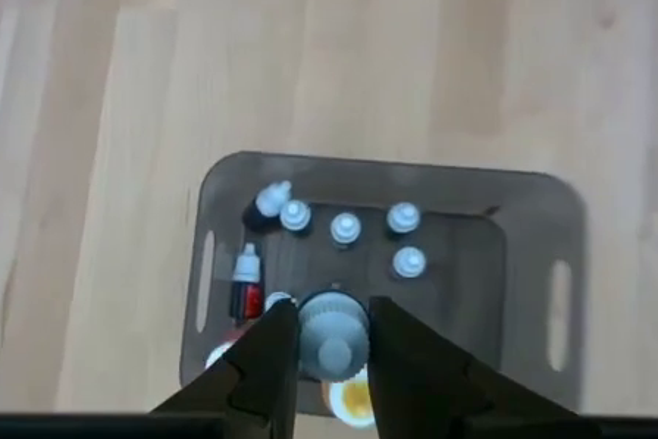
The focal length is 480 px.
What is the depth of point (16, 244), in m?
0.34
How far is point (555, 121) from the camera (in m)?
0.33
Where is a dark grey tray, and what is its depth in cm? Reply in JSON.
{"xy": [501, 229], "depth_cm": 31.8}
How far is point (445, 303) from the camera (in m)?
0.32
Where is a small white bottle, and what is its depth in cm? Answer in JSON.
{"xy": [345, 223], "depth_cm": 27.9}
